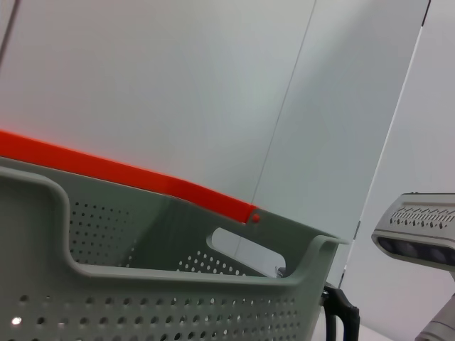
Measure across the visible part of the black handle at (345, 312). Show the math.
Physical size ≈ 4.1 cm
Opposite edges: (325, 312), (358, 312)
Apparent size = 358 − 325 = 33 px
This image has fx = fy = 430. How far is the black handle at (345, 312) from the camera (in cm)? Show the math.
Distance from the camera = focal length × physical size / apparent size = 430 × 4.1 / 33 = 53.4 cm
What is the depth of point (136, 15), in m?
0.462
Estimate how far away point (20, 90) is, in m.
0.403
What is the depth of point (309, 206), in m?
0.793
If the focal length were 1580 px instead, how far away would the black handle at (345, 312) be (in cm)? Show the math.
Distance from the camera = focal length × physical size / apparent size = 1580 × 4.1 / 33 = 196.3 cm
